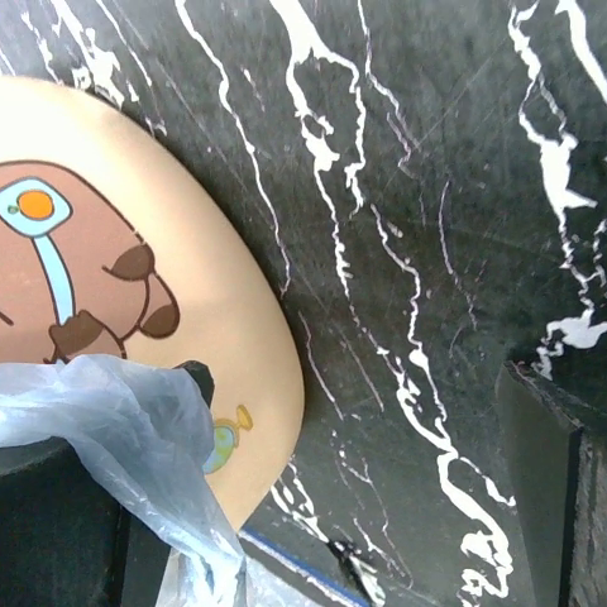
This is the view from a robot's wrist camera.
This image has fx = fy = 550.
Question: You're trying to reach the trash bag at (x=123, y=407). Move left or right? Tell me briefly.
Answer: The trash bag at (x=123, y=407)? left.

